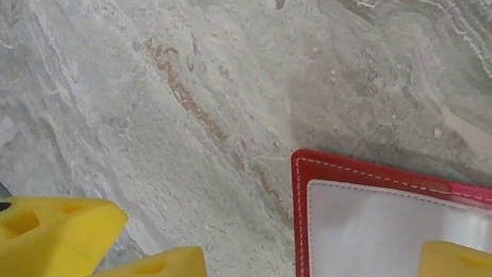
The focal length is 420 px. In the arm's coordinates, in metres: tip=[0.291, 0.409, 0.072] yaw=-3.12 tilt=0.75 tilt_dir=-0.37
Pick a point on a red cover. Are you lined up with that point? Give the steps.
Red cover: pixel (312, 164)
Going straight down, the gripper lands at: (416, 194)
Error right in the image ≈ -0.041 m
Error up in the image ≈ 0.003 m
Image right, in the arm's axes = (cos(yaw), sin(yaw)) = (cos(-3.12), sin(-3.12)) = (-1.000, -0.022)
Image up, in the arm's axes = (-sin(yaw), cos(yaw)) = (0.022, -1.000)
Move = error right × image right + error up × image up = -0.041 × (-1.000, -0.022) + 0.003 × (0.022, -1.000) = (0.041, -0.002) m
Target = tip + move = (0.291, 0.409) + (0.041, -0.002) = (0.332, 0.407) m
Distance to move = √(0.041² + (-0.002)²) = 0.041 m
Lined up (within 0.02 m)? 0.041 ≥ 0.02, so no
